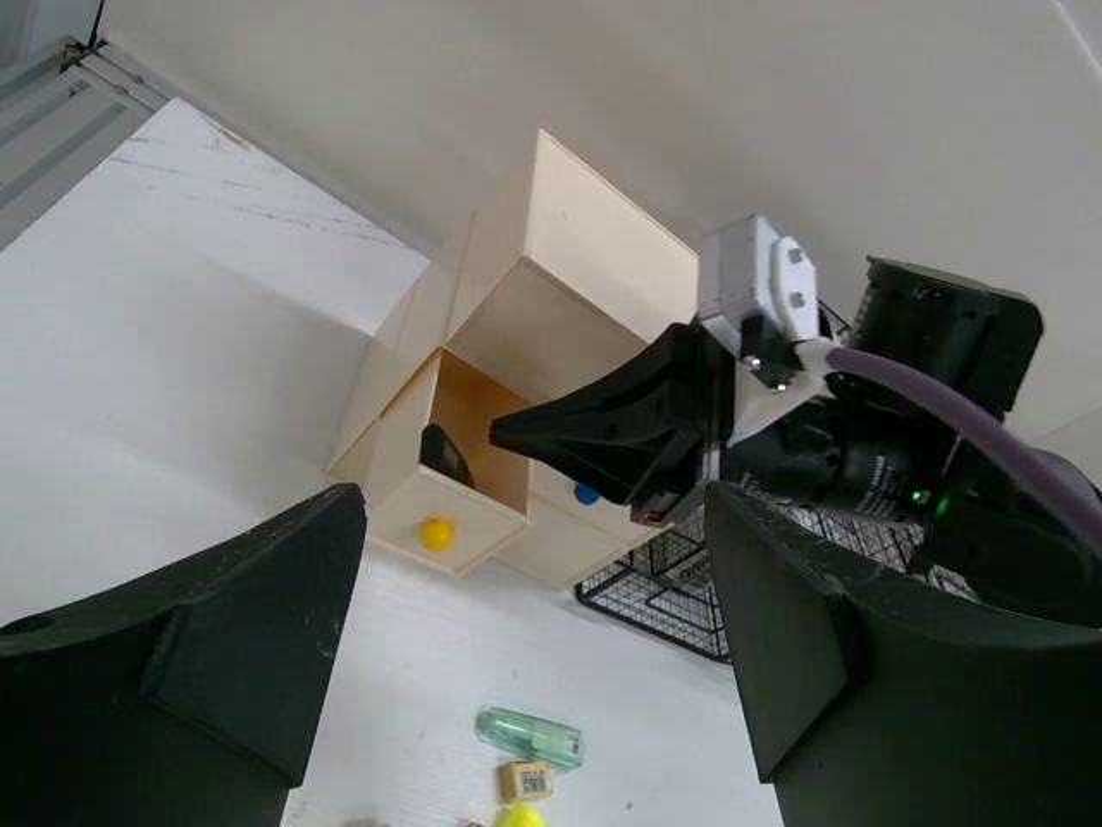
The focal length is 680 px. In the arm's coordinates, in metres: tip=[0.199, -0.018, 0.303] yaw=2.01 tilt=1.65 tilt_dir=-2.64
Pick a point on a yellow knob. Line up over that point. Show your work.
Yellow knob: at (438, 534)
Going straight down, the gripper lands at: (145, 811)
Gap right in the image ≈ 0.071 m
Gap up in the image ≈ 0.123 m
Image right, in the arm's axes = (cos(yaw), sin(yaw)) = (cos(2.01), sin(2.01)) = (-0.425, 0.905)
Image up, in the arm's axes = (-sin(yaw), cos(yaw)) = (-0.905, -0.425)
Move = gap right × image right + gap up × image up = 0.071 × (-0.425, 0.905) + 0.123 × (-0.905, -0.425) = (-0.141, 0.012) m
Goal = tip + move = (0.199, -0.018) + (-0.141, 0.012) = (0.058, -0.006) m
Distance to move = √((-0.141)² + 0.012²) = 0.142 m
Lined up to begin with (within 0.02 m)? 0.142 ≥ 0.02, so no
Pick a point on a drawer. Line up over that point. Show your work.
Drawer: at (453, 397)
Going straight down, the gripper lands at: (145, 811)
Gap right in the image ≈ 0.077 m
Gap up in the image ≈ 0.250 m
Image right, in the arm's axes = (cos(yaw), sin(yaw)) = (cos(2.01), sin(2.01)) = (-0.425, 0.905)
Image up, in the arm's axes = (-sin(yaw), cos(yaw)) = (-0.905, -0.425)
Move = gap right × image right + gap up × image up = 0.077 × (-0.425, 0.905) + 0.250 × (-0.905, -0.425) = (-0.259, -0.037) m
Goal = tip + move = (0.199, -0.018) + (-0.259, -0.037) = (-0.060, -0.055) m
Distance to move = √((-0.259)² + (-0.037)²) = 0.262 m
Lined up to begin with (within 0.02 m)? 0.262 ≥ 0.02, so no
